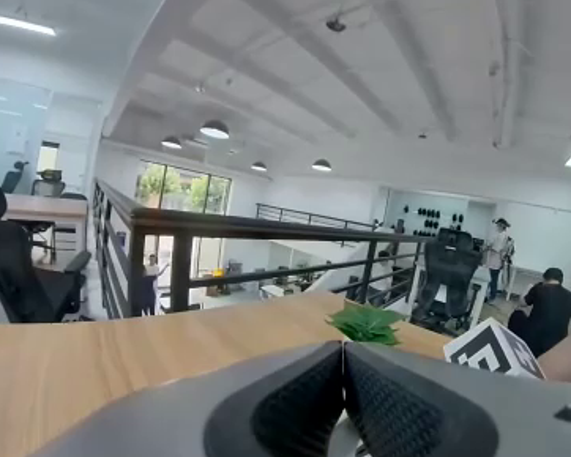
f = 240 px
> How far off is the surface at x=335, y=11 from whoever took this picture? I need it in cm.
253.8
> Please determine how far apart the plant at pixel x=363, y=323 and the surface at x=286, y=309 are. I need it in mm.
380
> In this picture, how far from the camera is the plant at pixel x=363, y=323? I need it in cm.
47.6
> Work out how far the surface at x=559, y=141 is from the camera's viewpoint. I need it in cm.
269.9
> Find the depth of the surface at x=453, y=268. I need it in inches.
70.2
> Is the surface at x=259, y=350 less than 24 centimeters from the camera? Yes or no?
No.
